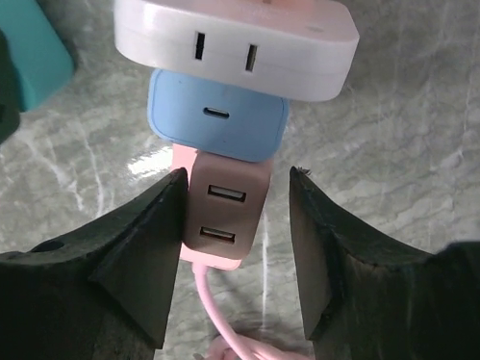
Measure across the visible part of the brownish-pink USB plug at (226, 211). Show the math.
Real size ≈ 2.6 cm
Endpoints: (186, 207), (260, 215)
Size in the image = √((260 − 186)² + (215 − 207)²) = 74 px
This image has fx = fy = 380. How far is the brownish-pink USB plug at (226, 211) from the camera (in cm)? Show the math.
Depth = focal length × real size / size in the image = 380 × 2.6 / 74 = 13.4 cm
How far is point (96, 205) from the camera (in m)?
0.231
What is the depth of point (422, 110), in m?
0.177
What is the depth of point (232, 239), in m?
0.137
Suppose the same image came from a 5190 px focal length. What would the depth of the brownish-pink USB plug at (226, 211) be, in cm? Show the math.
Depth = focal length × real size / size in the image = 5190 × 2.6 / 74 = 182.4 cm
